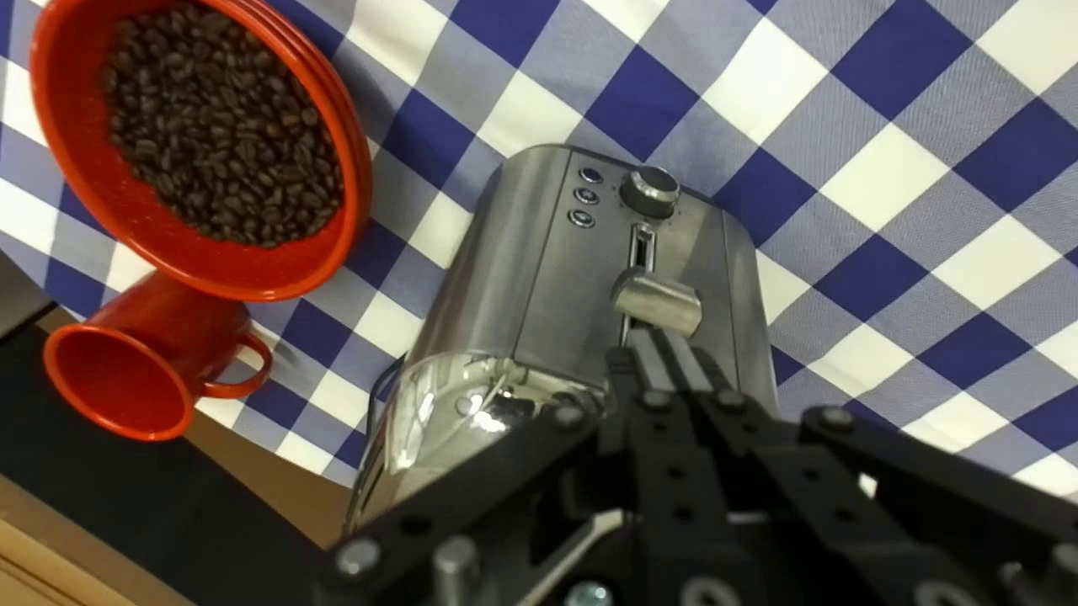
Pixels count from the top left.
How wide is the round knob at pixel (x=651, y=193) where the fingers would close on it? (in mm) 26 millimeters
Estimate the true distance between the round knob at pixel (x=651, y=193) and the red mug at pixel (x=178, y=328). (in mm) 297 millimeters
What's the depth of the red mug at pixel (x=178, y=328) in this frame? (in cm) 37.9 centimeters
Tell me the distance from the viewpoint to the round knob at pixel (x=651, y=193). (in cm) 28.2 centimeters
